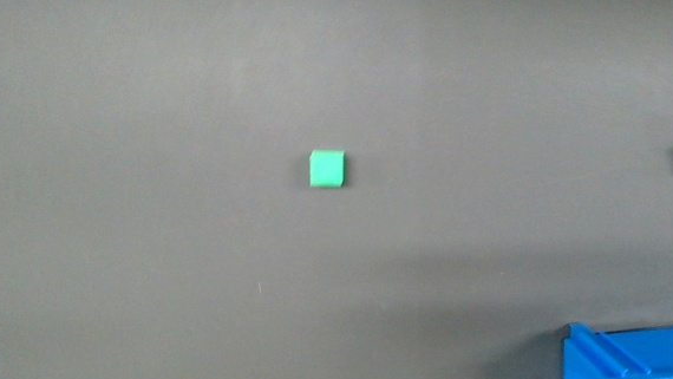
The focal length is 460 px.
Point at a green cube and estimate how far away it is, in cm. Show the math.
Pixel: (327, 162)
Opposite edges: (327, 150), (327, 187)
Size in pixels = 187 - 150 = 37 px
Actual size ≈ 4.1 cm
Depth = focal length × actual size / size in pixels = 460 × 4.1 / 37 = 51.0 cm
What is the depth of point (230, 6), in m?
0.503
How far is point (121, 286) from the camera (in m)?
0.576
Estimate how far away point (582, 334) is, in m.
0.571
